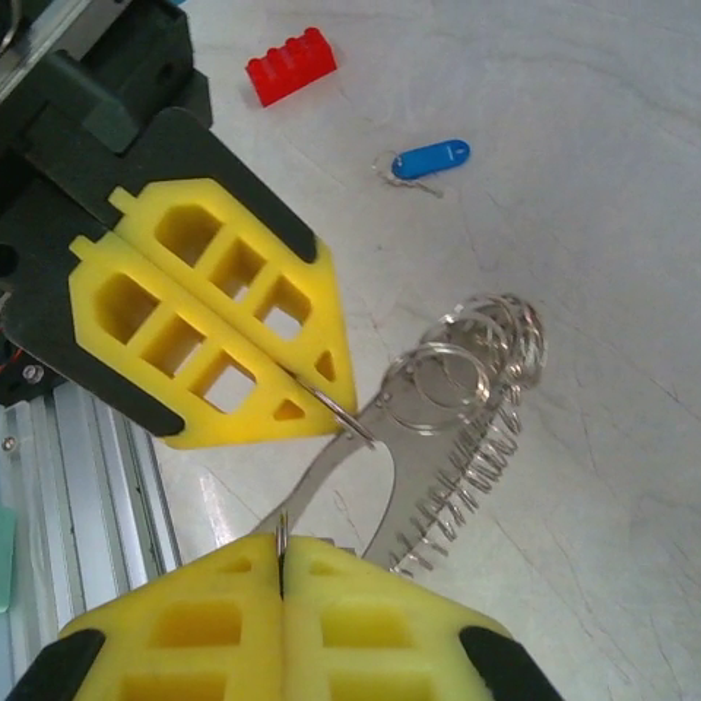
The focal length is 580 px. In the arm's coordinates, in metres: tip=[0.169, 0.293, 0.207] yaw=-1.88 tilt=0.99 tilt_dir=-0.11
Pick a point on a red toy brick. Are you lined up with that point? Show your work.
Red toy brick: pixel (294, 66)
Spot straight below the gripper: (410, 631)
Error right in the image ≈ -0.038 m
Error up in the image ≈ 0.382 m
Image right, in the arm's axes = (cos(yaw), sin(yaw)) = (cos(-1.88), sin(-1.88)) = (-0.304, -0.953)
Image up, in the arm's axes = (-sin(yaw), cos(yaw)) = (0.953, -0.304)
Move = error right × image right + error up × image up = -0.038 × (-0.304, -0.953) + 0.382 × (0.953, -0.304) = (0.376, -0.080) m
Goal = tip + move = (0.169, 0.293) + (0.376, -0.080) = (0.545, 0.213) m
Length of the move = √(0.376² + (-0.080)²) = 0.384 m
Lined up (within 0.02 m)? 0.384 ≥ 0.02, so no
